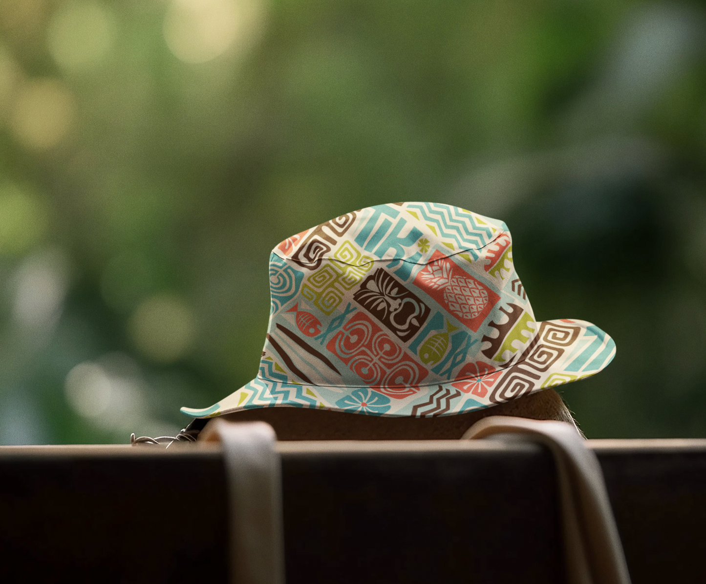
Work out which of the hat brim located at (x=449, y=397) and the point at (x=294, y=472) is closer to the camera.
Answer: The point at (x=294, y=472)
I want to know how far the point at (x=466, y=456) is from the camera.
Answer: About 47.6 centimetres
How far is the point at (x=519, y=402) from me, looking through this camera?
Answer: About 69.6 centimetres
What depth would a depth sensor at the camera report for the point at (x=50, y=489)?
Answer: About 44.5 centimetres
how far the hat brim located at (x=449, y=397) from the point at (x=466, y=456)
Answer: About 20.8 centimetres
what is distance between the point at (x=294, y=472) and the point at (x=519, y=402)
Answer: About 27.8 centimetres
